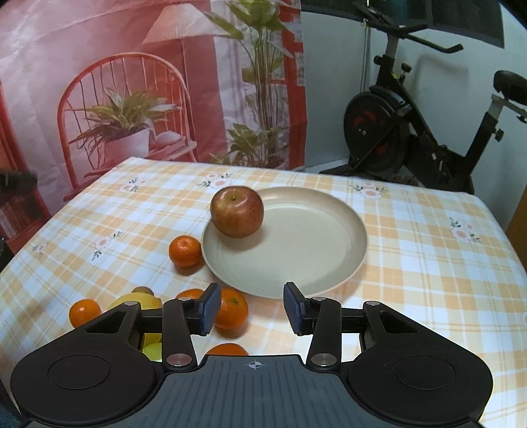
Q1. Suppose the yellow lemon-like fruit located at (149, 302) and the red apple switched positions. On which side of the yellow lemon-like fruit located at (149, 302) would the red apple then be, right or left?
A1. left

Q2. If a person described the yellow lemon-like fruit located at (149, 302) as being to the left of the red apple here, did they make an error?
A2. no

